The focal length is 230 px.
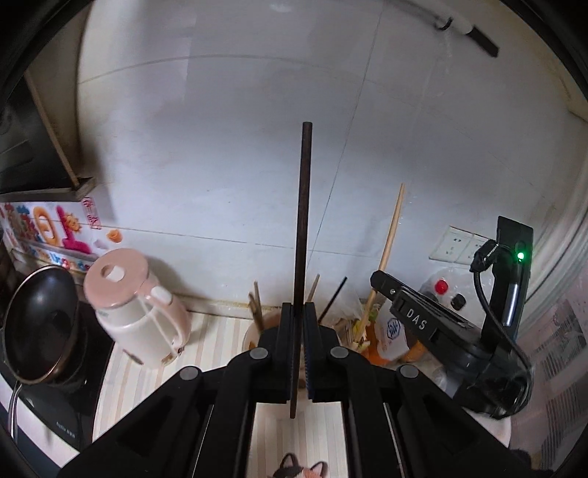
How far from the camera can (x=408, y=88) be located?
0.23 m

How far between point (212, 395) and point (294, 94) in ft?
1.01

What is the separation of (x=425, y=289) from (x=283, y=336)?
53.0 centimetres

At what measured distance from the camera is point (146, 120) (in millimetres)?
241

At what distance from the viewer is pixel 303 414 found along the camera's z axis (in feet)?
1.28

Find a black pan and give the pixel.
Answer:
(40, 324)

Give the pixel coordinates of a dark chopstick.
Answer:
(303,221)

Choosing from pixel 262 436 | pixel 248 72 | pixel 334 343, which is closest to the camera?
pixel 334 343

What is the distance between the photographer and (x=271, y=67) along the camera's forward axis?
0.21m

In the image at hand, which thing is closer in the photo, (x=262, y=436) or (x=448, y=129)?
(x=448, y=129)

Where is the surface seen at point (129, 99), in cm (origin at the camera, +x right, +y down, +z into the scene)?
(-24.6, -22.2, 21.1)

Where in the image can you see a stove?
[74,397]

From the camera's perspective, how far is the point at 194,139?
0.27 metres

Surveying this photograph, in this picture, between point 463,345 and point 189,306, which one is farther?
point 189,306

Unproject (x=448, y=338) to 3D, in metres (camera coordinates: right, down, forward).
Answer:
(0.093, 0.054, 0.107)

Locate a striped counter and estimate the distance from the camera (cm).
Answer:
(228, 342), 48.9 cm

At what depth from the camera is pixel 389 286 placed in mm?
197

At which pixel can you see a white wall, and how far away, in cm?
(239, 166), 30.8 cm

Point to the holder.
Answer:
(252, 336)

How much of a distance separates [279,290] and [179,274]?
228mm

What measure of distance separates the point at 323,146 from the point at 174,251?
0.34m

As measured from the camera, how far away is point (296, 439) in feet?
1.13

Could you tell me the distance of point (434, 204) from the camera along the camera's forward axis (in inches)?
14.07
